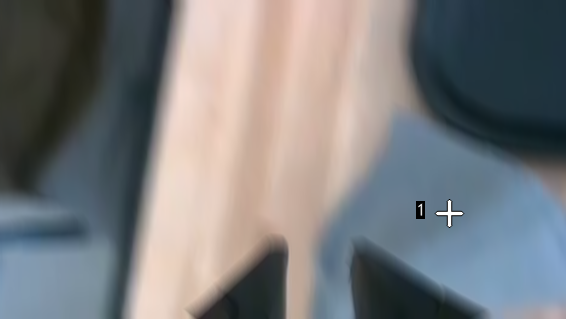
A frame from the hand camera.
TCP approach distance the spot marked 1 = 11 centimetres.
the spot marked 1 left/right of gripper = Right.
